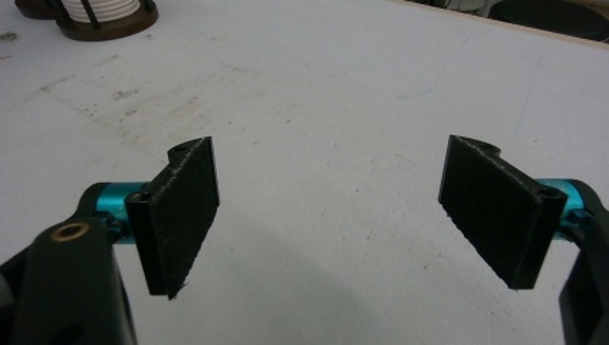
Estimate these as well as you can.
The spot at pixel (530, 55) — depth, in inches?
12.1 in.
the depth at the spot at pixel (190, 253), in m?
0.088 m.
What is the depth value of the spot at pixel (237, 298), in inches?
5.8 in.
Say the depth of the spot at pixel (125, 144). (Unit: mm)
223 mm.
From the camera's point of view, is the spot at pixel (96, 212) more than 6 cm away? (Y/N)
Y.
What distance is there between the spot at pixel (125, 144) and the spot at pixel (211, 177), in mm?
148 mm.
